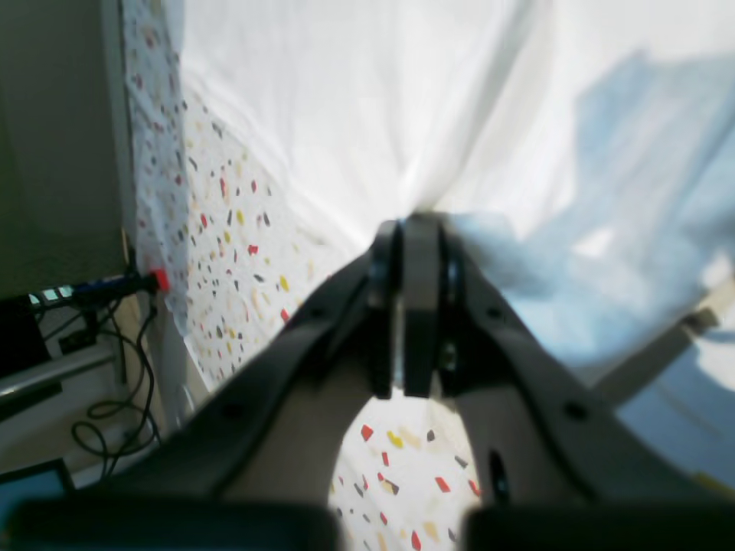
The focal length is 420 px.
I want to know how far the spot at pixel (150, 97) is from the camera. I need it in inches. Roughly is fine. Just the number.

17

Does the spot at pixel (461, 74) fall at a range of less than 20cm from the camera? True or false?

true

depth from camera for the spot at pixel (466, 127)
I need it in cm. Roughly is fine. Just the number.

14

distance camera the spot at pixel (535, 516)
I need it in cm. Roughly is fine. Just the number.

4

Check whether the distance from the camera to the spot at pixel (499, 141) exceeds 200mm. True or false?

false

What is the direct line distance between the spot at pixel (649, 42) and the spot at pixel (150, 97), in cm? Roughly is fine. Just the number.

45

